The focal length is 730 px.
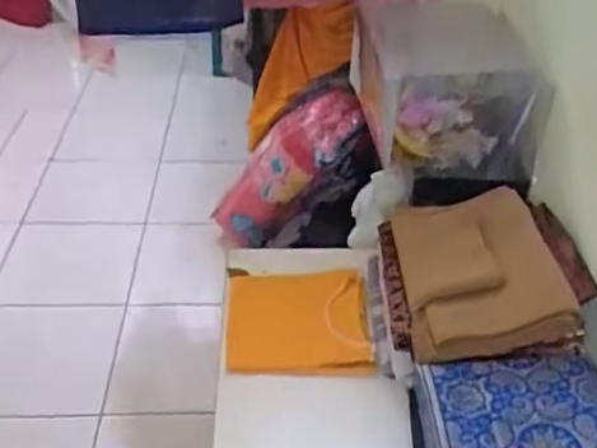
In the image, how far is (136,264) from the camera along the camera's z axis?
2.39m

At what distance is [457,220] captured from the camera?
1.01m

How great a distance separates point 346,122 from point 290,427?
1173mm

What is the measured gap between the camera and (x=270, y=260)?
120.4cm

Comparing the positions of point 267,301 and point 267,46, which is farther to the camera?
point 267,46

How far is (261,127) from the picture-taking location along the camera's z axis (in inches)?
88.69

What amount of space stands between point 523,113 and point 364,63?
10.10 inches

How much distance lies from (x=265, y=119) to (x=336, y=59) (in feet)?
1.08

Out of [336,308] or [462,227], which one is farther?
[336,308]

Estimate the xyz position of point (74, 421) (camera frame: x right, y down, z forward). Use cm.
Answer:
(-56.8, 50.3, 188.1)

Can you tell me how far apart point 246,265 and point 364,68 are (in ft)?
1.21

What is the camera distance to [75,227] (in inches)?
103.56

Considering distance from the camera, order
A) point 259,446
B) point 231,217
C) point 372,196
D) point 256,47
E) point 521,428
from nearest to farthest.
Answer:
point 521,428
point 259,446
point 372,196
point 256,47
point 231,217

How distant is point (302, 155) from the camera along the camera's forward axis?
205.0 cm

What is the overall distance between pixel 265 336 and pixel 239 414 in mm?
294

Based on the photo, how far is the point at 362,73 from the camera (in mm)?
1112

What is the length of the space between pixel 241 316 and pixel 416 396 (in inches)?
15.35

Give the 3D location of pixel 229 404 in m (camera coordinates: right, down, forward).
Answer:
(-0.089, 0.234, 0.950)

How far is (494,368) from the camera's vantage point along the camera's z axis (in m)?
0.89

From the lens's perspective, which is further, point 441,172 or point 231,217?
point 231,217

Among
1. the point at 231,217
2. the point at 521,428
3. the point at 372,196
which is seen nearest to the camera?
the point at 521,428

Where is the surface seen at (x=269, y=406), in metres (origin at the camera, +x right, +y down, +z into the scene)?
(-0.038, 0.238, 0.950)

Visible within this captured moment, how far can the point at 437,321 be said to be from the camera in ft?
3.03
